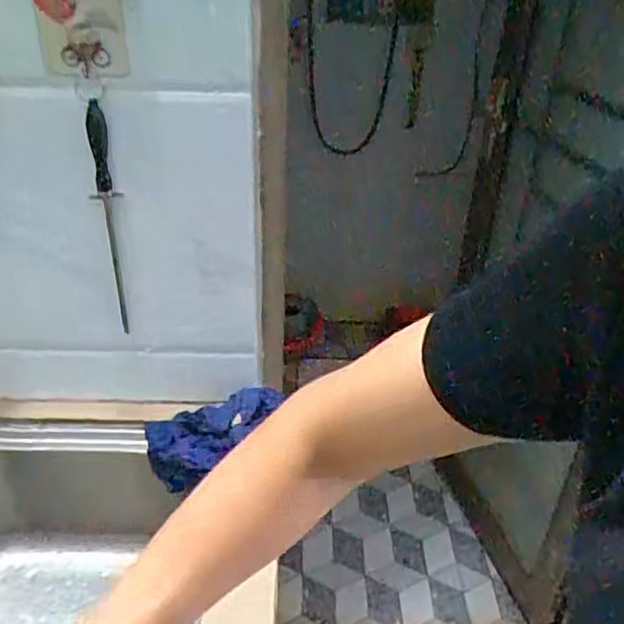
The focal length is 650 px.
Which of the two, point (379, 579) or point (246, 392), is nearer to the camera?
point (246, 392)

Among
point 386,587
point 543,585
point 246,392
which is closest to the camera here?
point 246,392

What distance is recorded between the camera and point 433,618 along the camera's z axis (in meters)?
1.48

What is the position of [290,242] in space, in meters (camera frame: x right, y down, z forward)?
(-0.022, -0.070, 0.658)

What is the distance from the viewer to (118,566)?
0.83 meters

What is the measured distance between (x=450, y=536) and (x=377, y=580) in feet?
0.68

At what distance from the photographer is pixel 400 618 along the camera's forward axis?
150.9 centimetres

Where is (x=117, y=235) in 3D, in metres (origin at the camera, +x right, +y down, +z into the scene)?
(-0.208, -0.081, 0.695)

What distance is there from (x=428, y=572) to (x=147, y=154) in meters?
1.24

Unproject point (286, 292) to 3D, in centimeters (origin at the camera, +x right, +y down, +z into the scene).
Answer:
(-2.9, -2.2, 73.9)

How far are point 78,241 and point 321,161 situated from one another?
326 mm

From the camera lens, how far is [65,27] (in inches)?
23.62

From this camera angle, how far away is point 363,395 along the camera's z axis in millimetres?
387

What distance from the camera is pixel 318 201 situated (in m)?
0.61

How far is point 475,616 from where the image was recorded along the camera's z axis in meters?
1.47

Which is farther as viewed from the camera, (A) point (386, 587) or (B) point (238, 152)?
(A) point (386, 587)

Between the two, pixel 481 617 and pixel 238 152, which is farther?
pixel 481 617

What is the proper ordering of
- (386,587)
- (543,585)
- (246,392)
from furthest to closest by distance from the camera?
1. (386,587)
2. (543,585)
3. (246,392)

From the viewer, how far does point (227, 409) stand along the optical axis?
0.74m

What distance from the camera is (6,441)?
2.569ft

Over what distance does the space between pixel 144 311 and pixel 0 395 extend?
233 millimetres

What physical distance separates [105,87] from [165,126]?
0.10 metres

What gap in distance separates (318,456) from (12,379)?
564 millimetres
